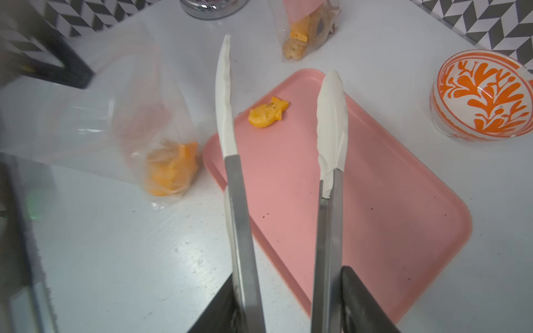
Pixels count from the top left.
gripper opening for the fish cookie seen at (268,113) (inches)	1.3
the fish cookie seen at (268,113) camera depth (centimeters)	28.0
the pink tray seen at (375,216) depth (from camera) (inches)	9.3
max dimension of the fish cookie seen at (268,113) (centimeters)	6.8
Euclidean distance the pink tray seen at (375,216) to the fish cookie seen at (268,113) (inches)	7.7
